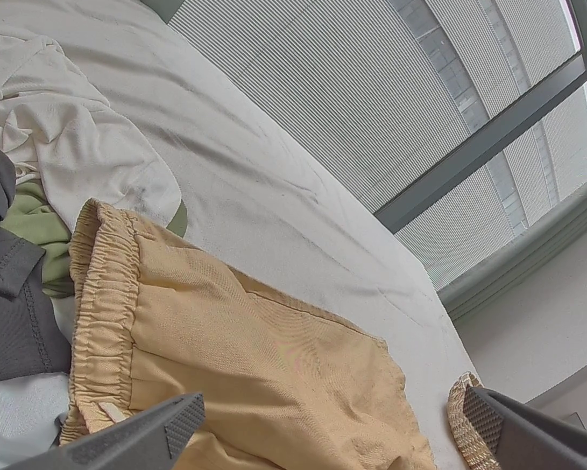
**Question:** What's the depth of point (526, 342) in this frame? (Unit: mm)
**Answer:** 1410

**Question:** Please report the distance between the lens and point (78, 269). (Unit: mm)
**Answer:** 153

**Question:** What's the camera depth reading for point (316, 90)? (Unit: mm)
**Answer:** 1079

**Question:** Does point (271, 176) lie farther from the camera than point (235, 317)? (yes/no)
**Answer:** Yes

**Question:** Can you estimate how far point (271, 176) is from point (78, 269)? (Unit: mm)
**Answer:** 454

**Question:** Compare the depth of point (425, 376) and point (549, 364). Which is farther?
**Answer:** point (549, 364)

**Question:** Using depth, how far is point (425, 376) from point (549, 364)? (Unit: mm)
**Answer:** 1640

